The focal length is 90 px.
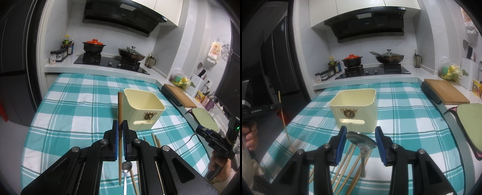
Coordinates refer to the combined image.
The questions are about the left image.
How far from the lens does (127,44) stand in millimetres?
1112

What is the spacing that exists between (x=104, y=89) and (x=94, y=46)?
1.616 feet

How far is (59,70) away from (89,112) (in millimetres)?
474

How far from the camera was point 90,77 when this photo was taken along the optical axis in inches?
25.76

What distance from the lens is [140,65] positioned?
118.8 cm

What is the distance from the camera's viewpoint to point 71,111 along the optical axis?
0.362 metres

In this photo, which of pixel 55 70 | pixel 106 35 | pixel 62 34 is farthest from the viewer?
pixel 106 35

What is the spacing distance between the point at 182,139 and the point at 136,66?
84.9 cm

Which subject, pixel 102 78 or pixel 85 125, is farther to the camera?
pixel 102 78

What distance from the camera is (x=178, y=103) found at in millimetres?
587

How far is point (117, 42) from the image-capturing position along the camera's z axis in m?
1.076

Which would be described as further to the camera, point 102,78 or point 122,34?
point 122,34

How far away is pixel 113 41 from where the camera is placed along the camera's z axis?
41.37 inches

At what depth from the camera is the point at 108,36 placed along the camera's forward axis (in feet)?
3.257

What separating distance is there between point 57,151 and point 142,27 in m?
1.339

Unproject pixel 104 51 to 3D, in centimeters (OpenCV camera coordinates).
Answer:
(-19.5, -64.4, 111.2)

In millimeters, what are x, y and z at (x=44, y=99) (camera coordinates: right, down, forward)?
(-384, 0, 360)
